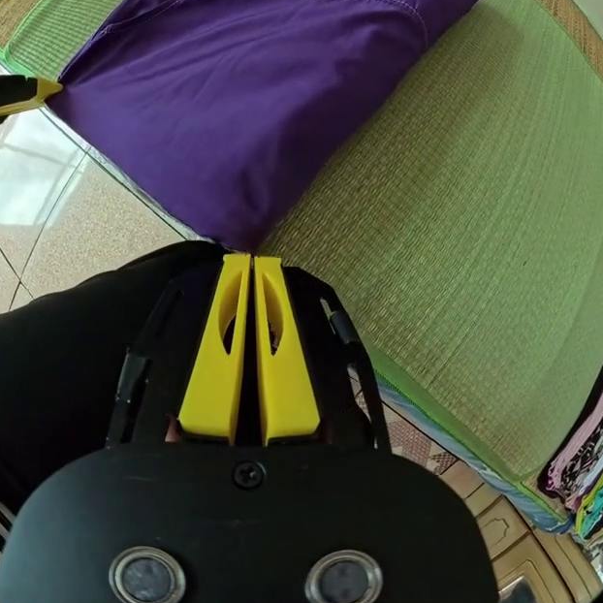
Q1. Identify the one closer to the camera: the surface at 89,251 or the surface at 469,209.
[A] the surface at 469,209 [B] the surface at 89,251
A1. A

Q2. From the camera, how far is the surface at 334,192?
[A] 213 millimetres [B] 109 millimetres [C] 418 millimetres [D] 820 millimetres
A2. A

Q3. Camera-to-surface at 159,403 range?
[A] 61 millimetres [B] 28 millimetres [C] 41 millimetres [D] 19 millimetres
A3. A

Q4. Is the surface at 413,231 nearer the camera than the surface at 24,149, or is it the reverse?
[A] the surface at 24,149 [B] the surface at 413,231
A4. B

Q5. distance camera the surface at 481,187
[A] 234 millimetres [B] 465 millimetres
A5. A

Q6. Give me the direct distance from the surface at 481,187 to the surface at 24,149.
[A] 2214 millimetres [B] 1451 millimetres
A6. B

